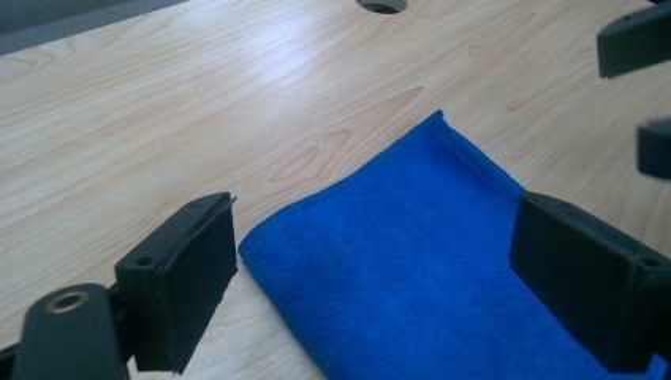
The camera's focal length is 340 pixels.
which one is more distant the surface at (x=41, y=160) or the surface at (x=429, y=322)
surface at (x=41, y=160)
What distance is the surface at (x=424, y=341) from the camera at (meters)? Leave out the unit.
0.151
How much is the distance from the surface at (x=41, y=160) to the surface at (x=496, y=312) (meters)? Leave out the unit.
0.248
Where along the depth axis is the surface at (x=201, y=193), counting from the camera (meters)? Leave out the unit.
0.183
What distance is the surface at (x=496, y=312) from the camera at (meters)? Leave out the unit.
0.161
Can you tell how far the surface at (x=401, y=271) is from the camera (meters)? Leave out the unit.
0.168
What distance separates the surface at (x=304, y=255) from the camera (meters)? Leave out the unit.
0.166
